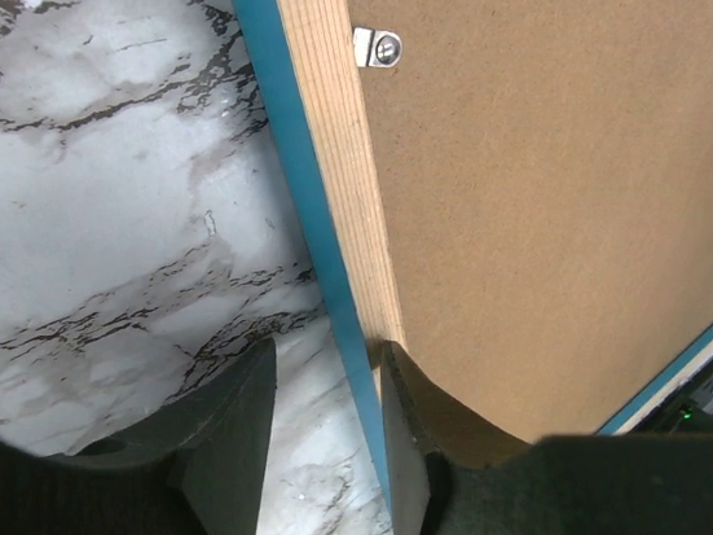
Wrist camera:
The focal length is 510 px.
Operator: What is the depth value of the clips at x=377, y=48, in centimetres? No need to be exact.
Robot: 12
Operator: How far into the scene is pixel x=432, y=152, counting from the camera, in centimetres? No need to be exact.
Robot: 14
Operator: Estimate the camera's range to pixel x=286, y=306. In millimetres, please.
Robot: 148
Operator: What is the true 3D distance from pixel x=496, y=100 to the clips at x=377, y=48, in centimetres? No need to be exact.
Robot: 5
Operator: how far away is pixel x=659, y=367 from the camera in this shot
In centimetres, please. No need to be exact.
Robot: 37
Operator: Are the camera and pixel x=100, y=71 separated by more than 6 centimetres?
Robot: Yep.
